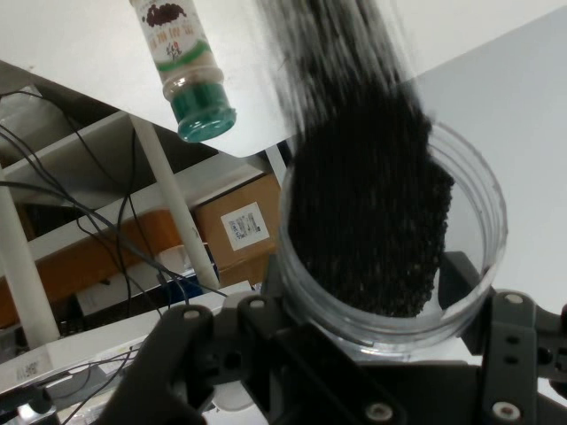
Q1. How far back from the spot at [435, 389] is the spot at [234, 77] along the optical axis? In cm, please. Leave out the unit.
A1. 41.0

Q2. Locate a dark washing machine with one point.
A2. no dark washing machine in this image

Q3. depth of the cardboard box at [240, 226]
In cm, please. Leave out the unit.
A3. 133.2

